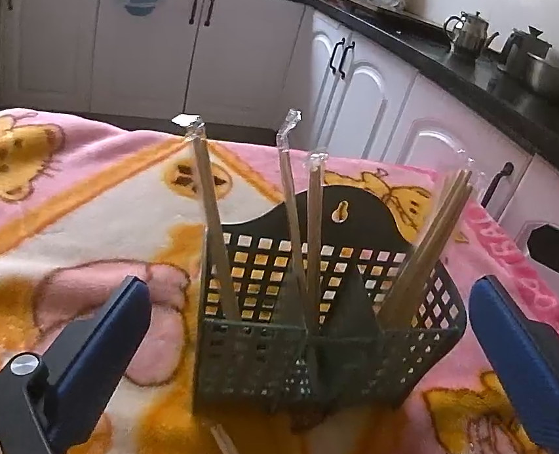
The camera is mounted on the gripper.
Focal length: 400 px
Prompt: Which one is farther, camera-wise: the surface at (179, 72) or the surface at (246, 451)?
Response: surface at (179, 72)

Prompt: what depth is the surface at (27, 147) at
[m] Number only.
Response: 0.44

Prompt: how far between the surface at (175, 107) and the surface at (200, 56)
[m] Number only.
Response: 0.25

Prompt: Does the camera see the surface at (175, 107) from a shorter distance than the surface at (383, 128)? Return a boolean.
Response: false

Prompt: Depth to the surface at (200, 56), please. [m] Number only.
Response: 1.49

